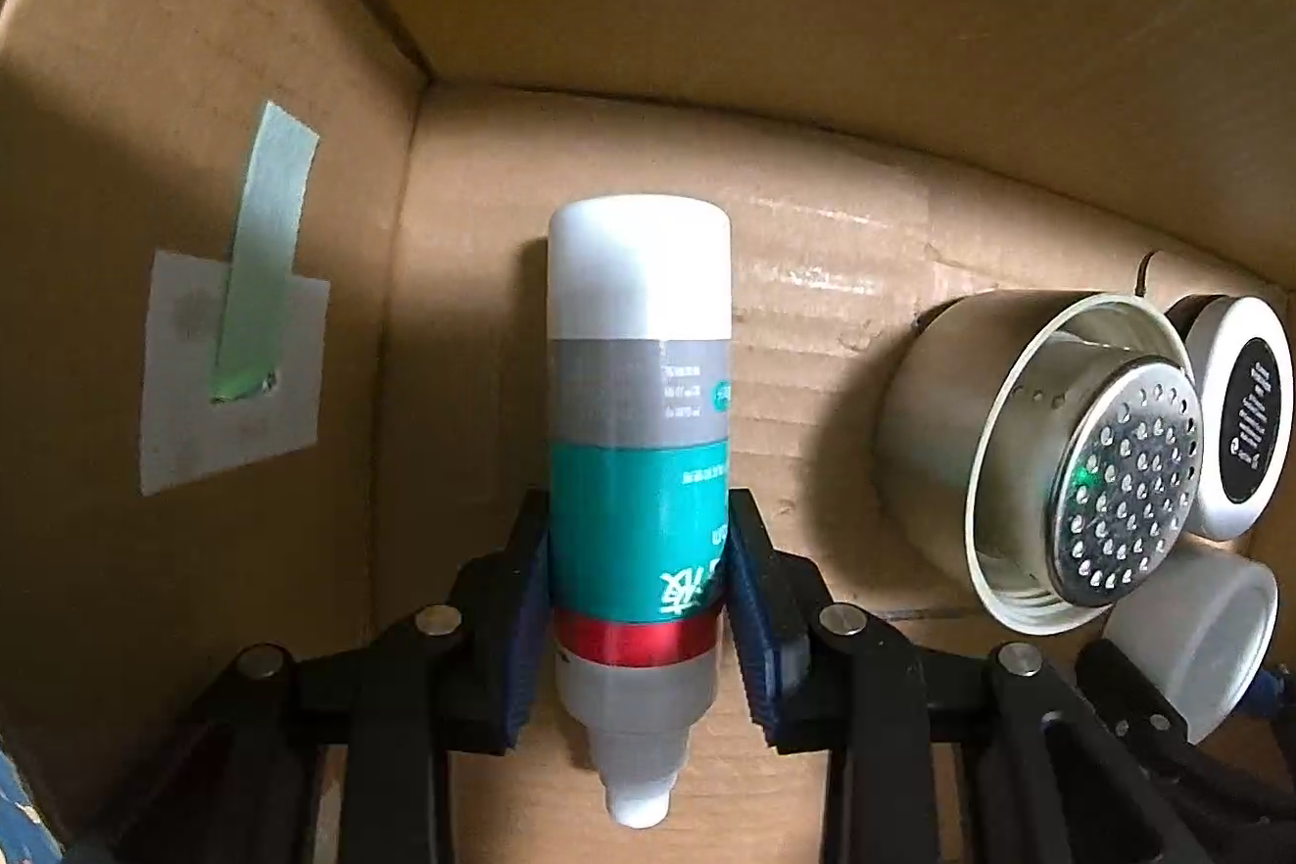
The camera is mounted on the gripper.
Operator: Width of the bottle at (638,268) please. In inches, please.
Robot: 1.2 in or so.
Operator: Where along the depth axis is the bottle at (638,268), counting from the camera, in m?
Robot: The depth is 0.090 m.
